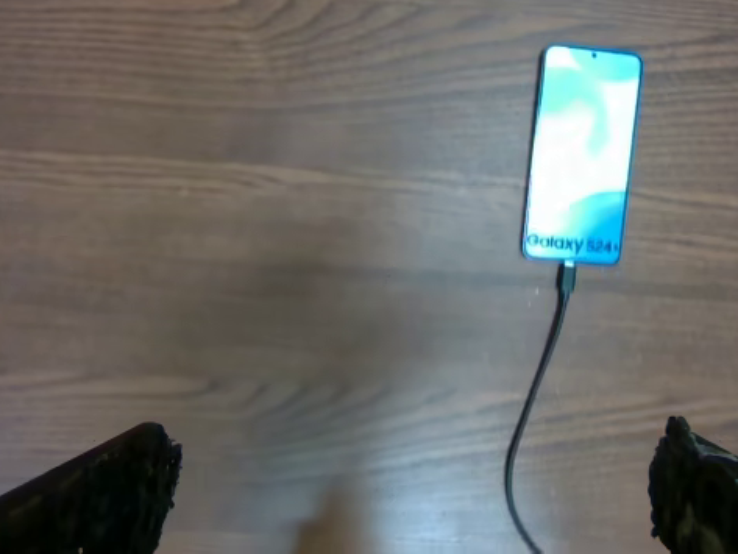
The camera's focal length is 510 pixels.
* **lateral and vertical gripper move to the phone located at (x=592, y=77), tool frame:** Right 0.13 metres, up 0.04 metres
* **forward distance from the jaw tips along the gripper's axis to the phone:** 0.33 metres
